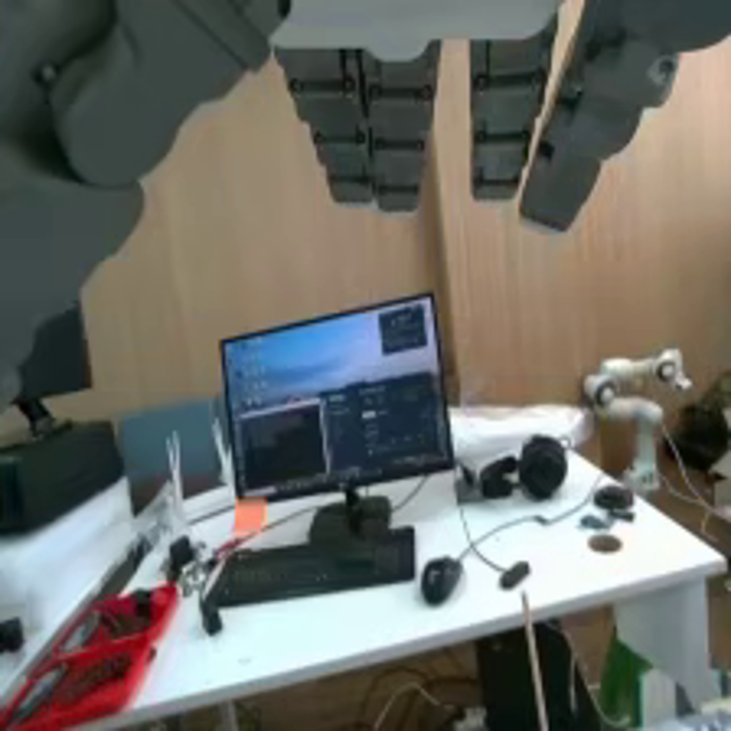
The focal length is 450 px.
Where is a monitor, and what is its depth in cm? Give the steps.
Pixel: (341, 396)
Opposite edges: (229, 417), (441, 381)
Span in pixels = √((441 − 229)² + (417 − 381)²) = 215 px
Actual span ≈ 53.4 cm
Depth = focal length × actual span / span in pixels = 450 × 53.4 / 215 = 111.8 cm
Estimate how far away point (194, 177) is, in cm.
277.8
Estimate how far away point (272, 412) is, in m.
1.12
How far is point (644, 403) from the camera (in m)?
2.50
